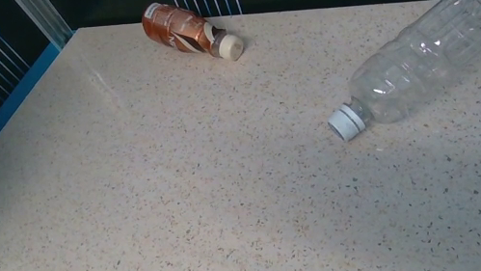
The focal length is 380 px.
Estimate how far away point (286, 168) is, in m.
0.39
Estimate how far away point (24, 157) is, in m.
0.60
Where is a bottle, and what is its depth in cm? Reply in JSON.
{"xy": [398, 79], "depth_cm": 33.1}
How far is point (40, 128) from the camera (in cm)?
62.7
